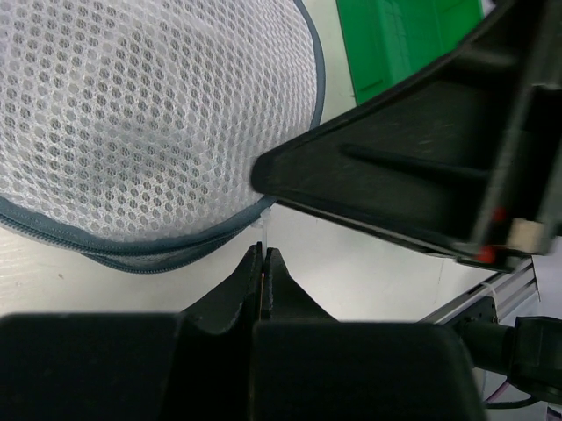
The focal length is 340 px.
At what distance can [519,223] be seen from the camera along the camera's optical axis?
0.103 m

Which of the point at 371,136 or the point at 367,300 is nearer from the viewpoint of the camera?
the point at 371,136

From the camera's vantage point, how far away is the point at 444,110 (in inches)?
4.61

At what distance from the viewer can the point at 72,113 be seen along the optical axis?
107 mm

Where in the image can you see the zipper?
[176,250]

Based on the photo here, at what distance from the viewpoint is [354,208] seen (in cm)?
12.1

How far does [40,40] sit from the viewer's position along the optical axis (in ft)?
0.342

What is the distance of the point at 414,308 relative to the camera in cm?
44.0

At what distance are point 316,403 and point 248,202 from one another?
0.116 metres

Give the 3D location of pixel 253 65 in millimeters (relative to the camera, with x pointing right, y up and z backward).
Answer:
(-11, 59, -137)

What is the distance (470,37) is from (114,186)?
0.126 meters

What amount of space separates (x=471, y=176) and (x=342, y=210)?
0.136ft

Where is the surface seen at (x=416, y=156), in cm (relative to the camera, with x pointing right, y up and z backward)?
(4.7, 1.9, -11.8)

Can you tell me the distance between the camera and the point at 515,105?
0.102 m

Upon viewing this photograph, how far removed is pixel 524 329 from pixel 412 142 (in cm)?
40.6

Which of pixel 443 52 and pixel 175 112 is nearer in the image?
pixel 175 112

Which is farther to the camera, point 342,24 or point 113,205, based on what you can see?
point 342,24

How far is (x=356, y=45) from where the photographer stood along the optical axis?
1.250ft
